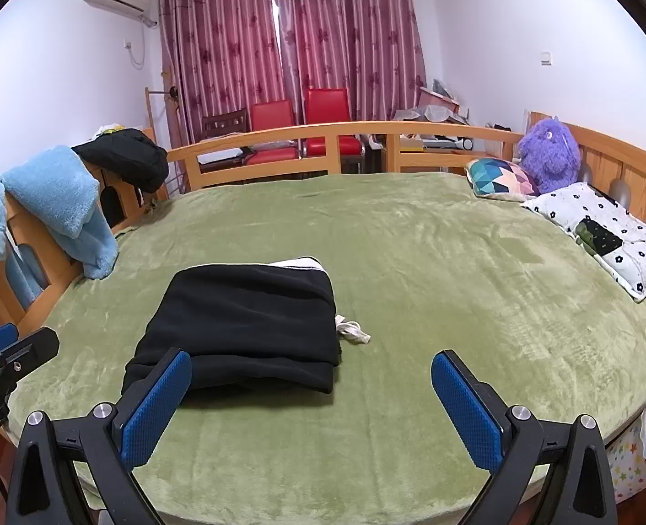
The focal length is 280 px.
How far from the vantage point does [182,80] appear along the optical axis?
1972 mm

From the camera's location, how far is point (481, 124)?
1.724 m

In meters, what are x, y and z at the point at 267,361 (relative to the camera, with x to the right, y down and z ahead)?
(-0.069, 0.124, 0.335)

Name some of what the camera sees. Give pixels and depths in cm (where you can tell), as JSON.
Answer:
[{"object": "purple plush toy", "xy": [549, 153]}, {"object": "white drawstring", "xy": [352, 330], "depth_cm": 42.9}]

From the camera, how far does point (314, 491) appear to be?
0.773 ft

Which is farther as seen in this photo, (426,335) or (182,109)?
(182,109)

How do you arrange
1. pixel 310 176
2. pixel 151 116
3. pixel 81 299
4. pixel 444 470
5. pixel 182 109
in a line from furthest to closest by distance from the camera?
pixel 182 109
pixel 151 116
pixel 310 176
pixel 81 299
pixel 444 470

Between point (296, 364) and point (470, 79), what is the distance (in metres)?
2.435

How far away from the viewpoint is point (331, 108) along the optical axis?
2087 millimetres

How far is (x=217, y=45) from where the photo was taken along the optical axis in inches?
72.42

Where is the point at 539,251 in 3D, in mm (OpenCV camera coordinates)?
(608, -36, 622)

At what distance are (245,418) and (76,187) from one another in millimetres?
751

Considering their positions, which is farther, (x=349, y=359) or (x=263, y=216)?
(x=263, y=216)

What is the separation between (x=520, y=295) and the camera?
0.482 meters

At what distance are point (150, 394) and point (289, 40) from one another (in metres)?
2.662

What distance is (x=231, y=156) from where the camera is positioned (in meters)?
1.919

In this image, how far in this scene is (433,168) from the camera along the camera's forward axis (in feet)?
4.042

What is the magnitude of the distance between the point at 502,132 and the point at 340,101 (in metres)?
1.399
